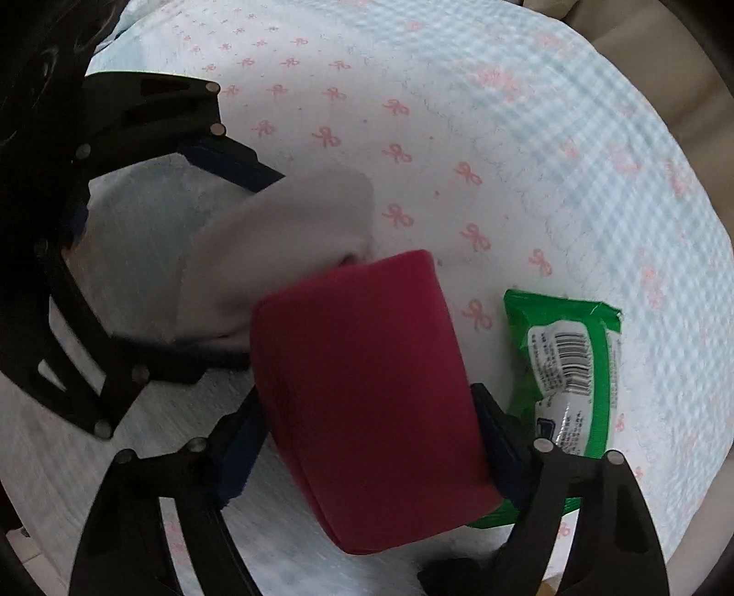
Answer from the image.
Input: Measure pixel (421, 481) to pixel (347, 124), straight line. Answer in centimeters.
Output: 15.9 cm
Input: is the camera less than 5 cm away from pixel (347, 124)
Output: no
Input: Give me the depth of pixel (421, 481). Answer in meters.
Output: 0.070 m
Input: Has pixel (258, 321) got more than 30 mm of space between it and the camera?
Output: yes
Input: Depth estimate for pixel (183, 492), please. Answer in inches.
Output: 1.9 in
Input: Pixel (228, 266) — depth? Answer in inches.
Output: 3.9 in
